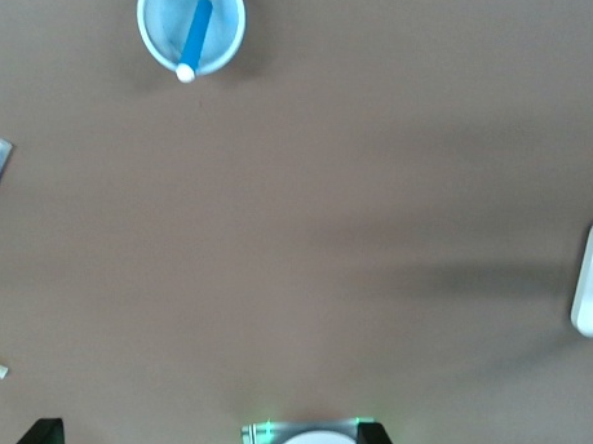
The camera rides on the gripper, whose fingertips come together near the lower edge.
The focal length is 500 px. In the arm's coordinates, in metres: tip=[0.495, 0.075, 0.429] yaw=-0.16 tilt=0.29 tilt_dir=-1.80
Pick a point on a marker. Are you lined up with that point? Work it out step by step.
Marker: at (195, 32)
Where the gripper would land: (242, 151)
Error right in the image ≈ -0.037 m
Error up in the image ≈ 0.124 m
Image right, in the arm's axes = (cos(yaw), sin(yaw)) = (cos(-0.16), sin(-0.16)) = (0.987, -0.159)
Image up, in the arm's axes = (-sin(yaw), cos(yaw)) = (0.159, 0.987)
Move = error right · image right + error up · image up = -0.037 · (0.987, -0.159) + 0.124 · (0.159, 0.987) = (-0.017, 0.128) m
New position = tip + move = (0.495, 0.075) + (-0.017, 0.128) = (0.478, 0.203) m
Distance to move = √((-0.017)² + 0.128²) = 0.129 m
Lined up (within 0.02 m)? 0.129 ≥ 0.02, so no
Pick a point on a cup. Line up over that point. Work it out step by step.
Cup: at (160, 0)
Where the gripper would land: (242, 151)
Error right in the image ≈ -0.074 m
Error up in the image ≈ 0.152 m
Image right, in the arm's axes = (cos(yaw), sin(yaw)) = (cos(-0.16), sin(-0.16)) = (0.987, -0.159)
Image up, in the arm's axes = (-sin(yaw), cos(yaw)) = (0.159, 0.987)
Move = error right · image right + error up · image up = -0.074 · (0.987, -0.159) + 0.152 · (0.159, 0.987) = (-0.049, 0.162) m
New position = tip + move = (0.495, 0.075) + (-0.049, 0.162) = (0.446, 0.237) m
Distance to move = √((-0.049)² + 0.162²) = 0.169 m
Lined up before the move (within 0.02 m)? 0.169 ≥ 0.02, so no
